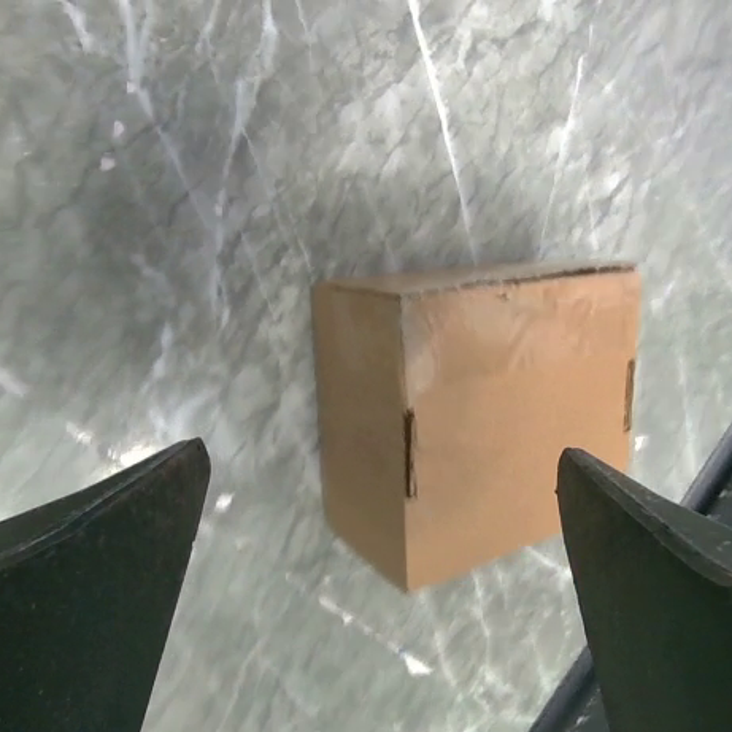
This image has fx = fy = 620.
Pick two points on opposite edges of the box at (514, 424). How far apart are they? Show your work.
Physical span ≈ 12.5 cm
Edge pixels: (320, 436), (632, 418)
Span in pixels = sqrt((632 - 320)^2 + (436 - 418)^2) = 313 px
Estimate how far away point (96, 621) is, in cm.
9.7
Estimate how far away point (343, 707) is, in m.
0.284
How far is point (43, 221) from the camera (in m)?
0.181
